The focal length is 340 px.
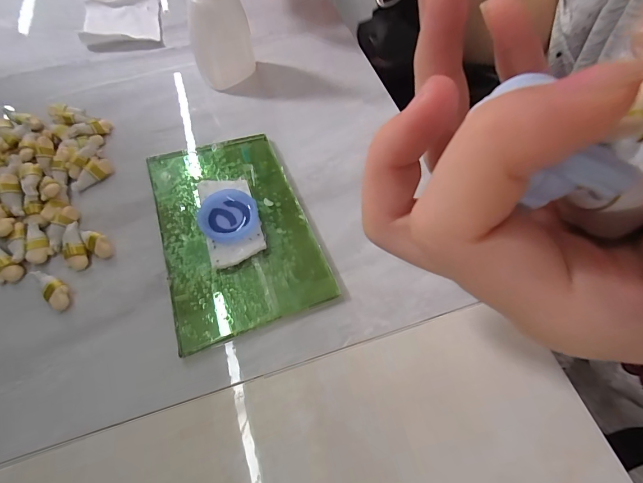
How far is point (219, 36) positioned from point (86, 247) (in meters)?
0.130

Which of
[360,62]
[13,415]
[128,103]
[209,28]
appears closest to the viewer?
[13,415]

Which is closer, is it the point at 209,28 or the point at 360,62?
the point at 209,28

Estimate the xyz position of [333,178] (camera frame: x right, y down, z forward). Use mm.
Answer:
(6, -34, 182)

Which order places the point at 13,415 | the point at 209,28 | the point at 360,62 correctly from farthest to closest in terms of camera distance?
the point at 360,62 → the point at 209,28 → the point at 13,415

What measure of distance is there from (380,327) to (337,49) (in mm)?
193

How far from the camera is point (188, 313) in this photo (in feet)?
0.457

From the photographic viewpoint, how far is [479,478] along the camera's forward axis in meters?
0.120

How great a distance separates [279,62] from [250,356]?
0.624 ft

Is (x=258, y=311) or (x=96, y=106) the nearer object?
(x=258, y=311)

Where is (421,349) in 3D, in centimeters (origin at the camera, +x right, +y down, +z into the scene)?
(4.2, 4.5, 14.1)

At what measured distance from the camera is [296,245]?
0.511 ft

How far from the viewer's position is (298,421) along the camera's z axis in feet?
0.416

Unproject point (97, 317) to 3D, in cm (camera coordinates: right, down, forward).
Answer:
(-9.4, 3.2, 14.1)

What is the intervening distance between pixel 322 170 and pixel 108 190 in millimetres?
110

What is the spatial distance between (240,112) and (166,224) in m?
0.087

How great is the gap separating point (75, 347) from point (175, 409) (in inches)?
1.93

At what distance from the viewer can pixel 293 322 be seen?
0.144 meters

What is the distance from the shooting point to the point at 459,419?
128 millimetres

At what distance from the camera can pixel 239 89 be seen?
0.700 feet

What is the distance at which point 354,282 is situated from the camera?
15.4 cm

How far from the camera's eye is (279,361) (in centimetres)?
13.7

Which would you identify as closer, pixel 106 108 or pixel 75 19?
pixel 106 108
